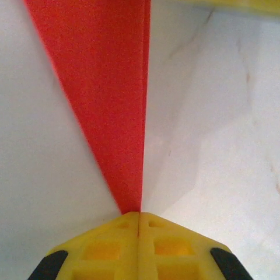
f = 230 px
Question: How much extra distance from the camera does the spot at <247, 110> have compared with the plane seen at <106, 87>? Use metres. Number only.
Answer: 0.037

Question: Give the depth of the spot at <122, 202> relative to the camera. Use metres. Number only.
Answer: 0.089

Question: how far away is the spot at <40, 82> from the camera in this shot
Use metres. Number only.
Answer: 0.068

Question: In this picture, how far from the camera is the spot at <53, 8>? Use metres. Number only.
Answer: 0.064

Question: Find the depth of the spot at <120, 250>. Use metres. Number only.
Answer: 0.069

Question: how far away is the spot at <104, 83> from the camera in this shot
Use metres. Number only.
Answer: 0.075

